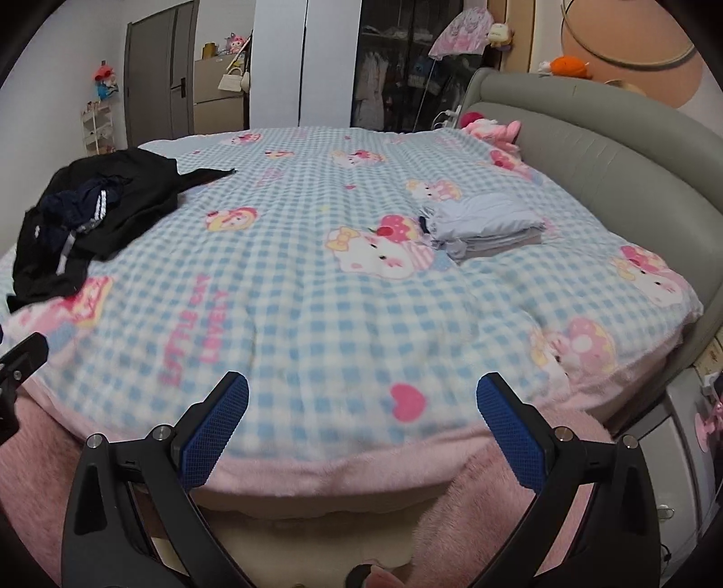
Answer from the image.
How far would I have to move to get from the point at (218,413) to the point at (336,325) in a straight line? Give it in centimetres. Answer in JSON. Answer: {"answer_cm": 21}
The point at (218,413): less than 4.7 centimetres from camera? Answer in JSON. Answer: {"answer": false}
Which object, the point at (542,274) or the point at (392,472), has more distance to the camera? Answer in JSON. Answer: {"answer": "point at (542,274)"}
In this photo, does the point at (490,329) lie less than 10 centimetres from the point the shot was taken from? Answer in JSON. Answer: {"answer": false}
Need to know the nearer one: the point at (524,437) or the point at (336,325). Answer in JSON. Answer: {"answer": "point at (524,437)"}
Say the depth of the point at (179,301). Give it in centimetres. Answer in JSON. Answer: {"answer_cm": 30}
